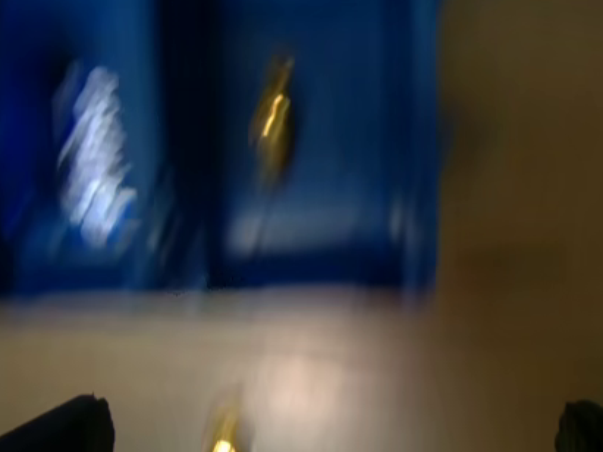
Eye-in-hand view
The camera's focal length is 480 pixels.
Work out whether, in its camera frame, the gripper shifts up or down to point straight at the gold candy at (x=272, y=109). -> Up.
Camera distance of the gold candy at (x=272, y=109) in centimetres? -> 23.1cm.
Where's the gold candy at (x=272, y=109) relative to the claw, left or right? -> Left.
